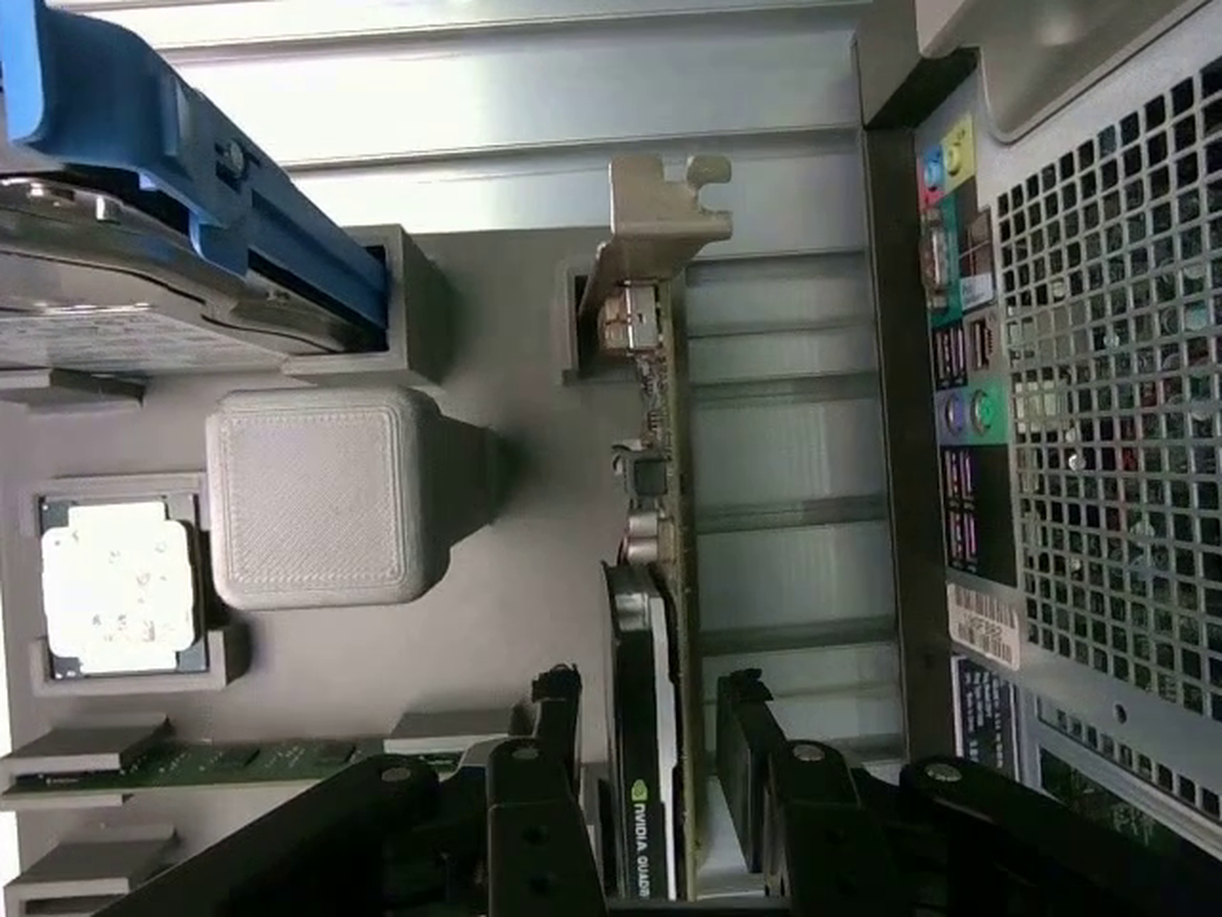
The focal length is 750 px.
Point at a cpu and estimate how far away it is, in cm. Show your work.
Pixel: (117, 595)
Opposite edges: (115, 504), (124, 672)
Span in the image = √((124 − 115)² + (672 − 504)²) = 168 px
True span ≈ 5.0 cm
Distance from the camera = focal length × true span / span in the image = 750 × 5.0 / 168 = 22.3 cm
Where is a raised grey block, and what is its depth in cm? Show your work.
Pixel: (314, 495)
Opposite edges: (347, 388), (358, 604)
Span in the image = √((358 − 347)² + (604 − 388)²) = 216 px
True span ≈ 2.8 cm
Distance from the camera = focal length × true span / span in the image = 750 × 2.8 / 216 = 9.7 cm
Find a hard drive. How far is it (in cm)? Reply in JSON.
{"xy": [136, 289], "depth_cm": 11.9}
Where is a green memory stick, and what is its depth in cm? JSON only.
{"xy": [212, 761], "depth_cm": 22.1}
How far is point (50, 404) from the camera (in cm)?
22.7
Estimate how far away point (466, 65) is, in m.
0.24
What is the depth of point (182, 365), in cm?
20.7
